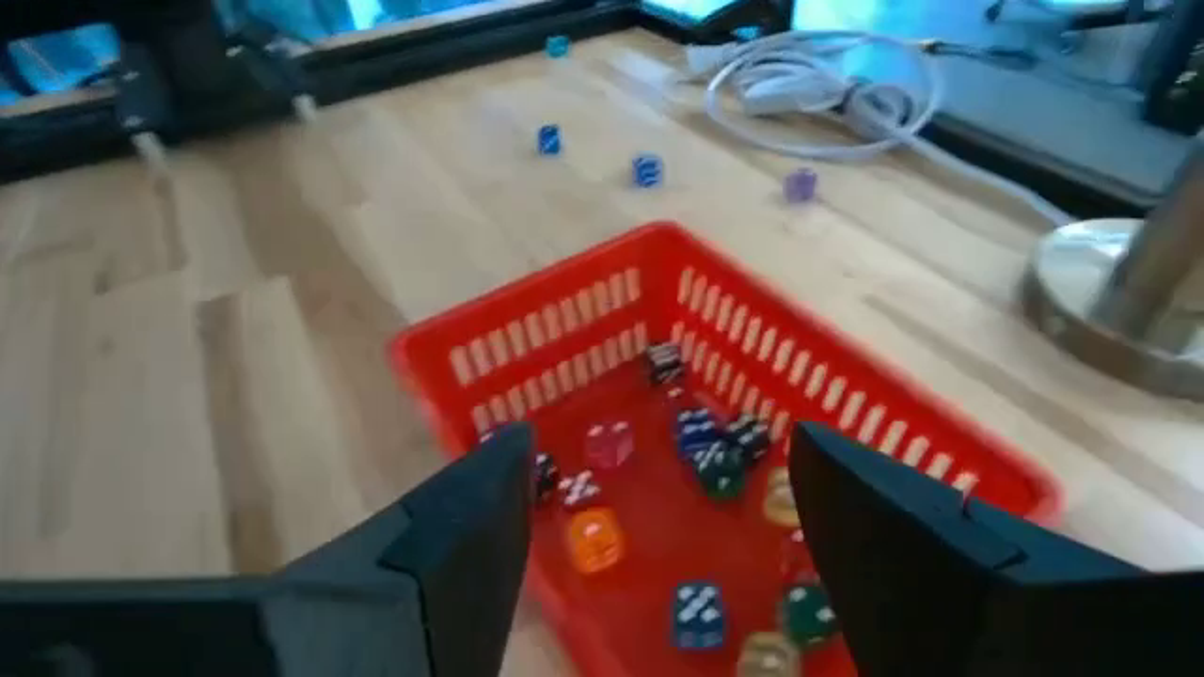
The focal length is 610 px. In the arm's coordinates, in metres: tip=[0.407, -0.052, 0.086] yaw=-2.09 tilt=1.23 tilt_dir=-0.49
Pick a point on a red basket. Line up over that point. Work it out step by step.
Red basket: at (563, 330)
Going straight down, the gripper lands at: (685, 640)
Offset right in the image ≈ -0.036 m
Offset up in the image ≈ 0.101 m
Image right, in the arm's axes = (cos(yaw), sin(yaw)) = (cos(-2.09), sin(-2.09)) = (-0.496, -0.868)
Image up, in the arm's axes = (-sin(yaw), cos(yaw)) = (0.868, -0.496)
Move = offset right × image right + offset up × image up = -0.036 × (-0.496, -0.868) + 0.101 × (0.868, -0.496) = (0.106, -0.019) m
Goal = tip + move = (0.407, -0.052) + (0.106, -0.019) = (0.513, -0.071) m
Distance to move = √(0.106² + (-0.019)²) = 0.108 m
Already lined up (within 0.02 m)? 0.108 ≥ 0.02, so no
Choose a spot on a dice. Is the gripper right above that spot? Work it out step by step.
Dice: at (646, 170)
Going straight down, the gripper lands at: (685, 640)
Offset right in the image ≈ 0.001 m
Offset up in the image ≈ 0.269 m
Image right, in the arm's axes = (cos(yaw), sin(yaw)) = (cos(-2.09), sin(-2.09)) = (-0.496, -0.868)
Image up, in the arm's axes = (-sin(yaw), cos(yaw)) = (0.868, -0.496)
Move = offset right × image right + offset up × image up = 0.001 × (-0.496, -0.868) + 0.269 × (0.868, -0.496) = (0.233, -0.134) m
Goal = tip + move = (0.407, -0.052) + (0.233, -0.134) = (0.640, -0.186) m
Distance to move = √(0.233² + (-0.134)²) = 0.269 m
Lined up (within 0.02 m)? 0.269 ≥ 0.02, so no
